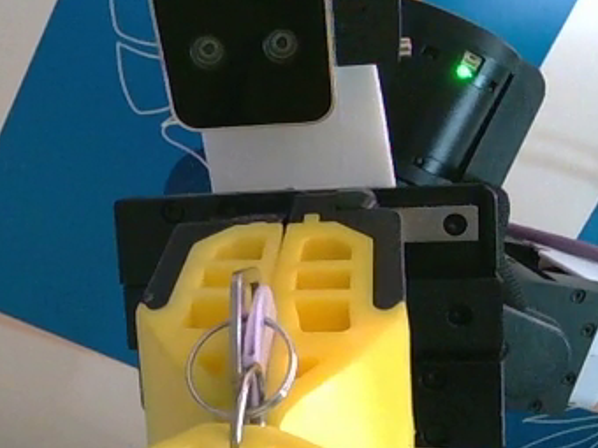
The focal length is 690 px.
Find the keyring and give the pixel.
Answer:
[220,361]

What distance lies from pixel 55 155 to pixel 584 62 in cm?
49.9

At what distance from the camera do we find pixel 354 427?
11.6 cm

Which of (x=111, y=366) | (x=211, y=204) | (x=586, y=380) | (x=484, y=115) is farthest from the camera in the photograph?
(x=111, y=366)

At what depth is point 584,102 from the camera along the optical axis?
0.684 metres

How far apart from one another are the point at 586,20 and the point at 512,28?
7.2cm

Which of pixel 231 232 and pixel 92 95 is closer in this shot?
pixel 231 232

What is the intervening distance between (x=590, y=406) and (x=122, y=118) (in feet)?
1.444

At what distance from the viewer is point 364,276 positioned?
5.36 inches

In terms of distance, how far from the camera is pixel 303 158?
0.607ft

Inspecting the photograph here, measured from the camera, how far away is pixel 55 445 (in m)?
0.674

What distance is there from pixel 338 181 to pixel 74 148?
46.7 centimetres

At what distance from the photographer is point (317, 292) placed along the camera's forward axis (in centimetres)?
13.3

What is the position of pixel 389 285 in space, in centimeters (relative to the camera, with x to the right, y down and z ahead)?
(1.7, 1.1, 13.3)

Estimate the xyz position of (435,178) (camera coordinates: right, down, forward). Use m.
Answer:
(0.047, -0.016, 0.249)

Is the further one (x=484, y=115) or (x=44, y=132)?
(x=44, y=132)

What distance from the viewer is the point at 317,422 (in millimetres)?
110

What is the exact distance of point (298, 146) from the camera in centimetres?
18.3
